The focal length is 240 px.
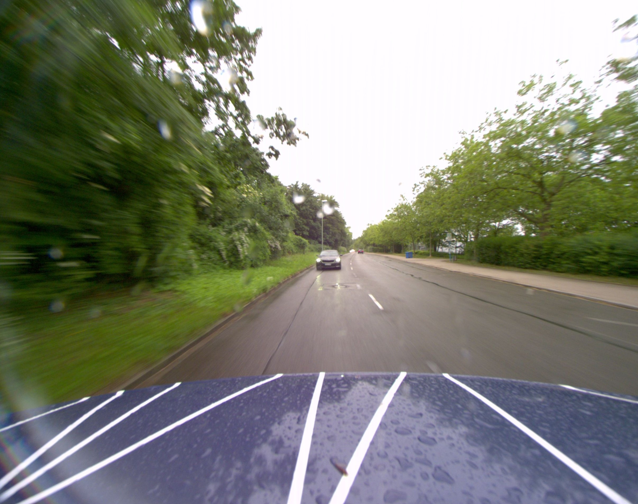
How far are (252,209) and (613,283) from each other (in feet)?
70.4

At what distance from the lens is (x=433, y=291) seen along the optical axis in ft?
31.9

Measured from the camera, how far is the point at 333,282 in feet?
40.2

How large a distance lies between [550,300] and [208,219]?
16476 millimetres

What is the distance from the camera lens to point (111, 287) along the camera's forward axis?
5.59 metres

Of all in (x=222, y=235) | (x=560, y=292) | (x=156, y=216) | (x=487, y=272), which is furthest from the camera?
(x=487, y=272)

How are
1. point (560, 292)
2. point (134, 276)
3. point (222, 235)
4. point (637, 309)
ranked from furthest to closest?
point (222, 235)
point (560, 292)
point (637, 309)
point (134, 276)

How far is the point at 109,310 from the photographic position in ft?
16.5

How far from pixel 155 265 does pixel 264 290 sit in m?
3.29

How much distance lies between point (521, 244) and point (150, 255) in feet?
67.2

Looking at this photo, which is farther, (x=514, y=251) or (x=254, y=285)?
(x=514, y=251)

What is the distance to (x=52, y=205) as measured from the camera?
4.00 meters

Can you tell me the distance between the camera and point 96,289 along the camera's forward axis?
18.3ft

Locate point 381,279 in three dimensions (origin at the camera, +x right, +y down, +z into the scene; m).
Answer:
(3.46, 1.53, 13.24)

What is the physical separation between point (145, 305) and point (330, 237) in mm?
53401

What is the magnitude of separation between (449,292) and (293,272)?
829cm

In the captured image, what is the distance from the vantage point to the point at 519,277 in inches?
558

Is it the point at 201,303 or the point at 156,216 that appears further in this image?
the point at 201,303

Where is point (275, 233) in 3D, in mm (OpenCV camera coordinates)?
(-2979, -1289, 16453)

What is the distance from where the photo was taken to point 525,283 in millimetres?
11953

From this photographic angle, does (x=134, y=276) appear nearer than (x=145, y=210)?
No

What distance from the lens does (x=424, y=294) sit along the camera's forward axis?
902cm

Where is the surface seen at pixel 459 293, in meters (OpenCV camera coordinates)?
(5.53, 1.62, 9.39)
